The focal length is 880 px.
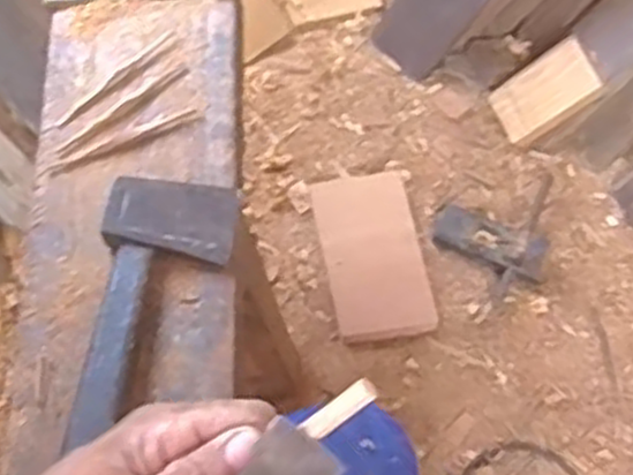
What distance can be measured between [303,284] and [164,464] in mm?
1046

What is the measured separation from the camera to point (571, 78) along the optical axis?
1410 mm

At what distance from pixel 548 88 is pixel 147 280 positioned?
2.967ft

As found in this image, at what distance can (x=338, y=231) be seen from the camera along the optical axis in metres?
1.412

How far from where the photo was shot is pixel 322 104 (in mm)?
1491

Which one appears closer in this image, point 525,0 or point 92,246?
point 92,246

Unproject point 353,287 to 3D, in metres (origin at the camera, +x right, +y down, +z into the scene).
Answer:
(0.057, 0.078, 1.376)

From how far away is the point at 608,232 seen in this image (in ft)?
4.666

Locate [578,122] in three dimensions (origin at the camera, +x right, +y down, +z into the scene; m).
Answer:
(0.423, -0.185, 1.441)

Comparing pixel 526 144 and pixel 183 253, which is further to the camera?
pixel 526 144

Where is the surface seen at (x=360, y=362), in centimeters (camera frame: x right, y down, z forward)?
(6.6, 18.9, 133.1)

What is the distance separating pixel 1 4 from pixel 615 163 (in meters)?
0.983

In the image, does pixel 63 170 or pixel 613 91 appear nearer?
pixel 63 170

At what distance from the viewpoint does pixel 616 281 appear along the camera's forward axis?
1.393 meters

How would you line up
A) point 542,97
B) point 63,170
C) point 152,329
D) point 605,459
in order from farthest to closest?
point 542,97 → point 605,459 → point 63,170 → point 152,329

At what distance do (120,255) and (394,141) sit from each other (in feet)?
2.684

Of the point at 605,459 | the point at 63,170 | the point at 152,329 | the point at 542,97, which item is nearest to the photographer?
the point at 152,329

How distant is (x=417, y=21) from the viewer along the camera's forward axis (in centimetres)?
146.2

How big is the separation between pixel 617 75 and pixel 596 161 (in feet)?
0.509

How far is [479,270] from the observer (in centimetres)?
140.9

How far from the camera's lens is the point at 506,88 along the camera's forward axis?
4.848 feet

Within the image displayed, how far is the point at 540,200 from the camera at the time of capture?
1430 millimetres

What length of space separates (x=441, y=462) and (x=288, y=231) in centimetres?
42.4
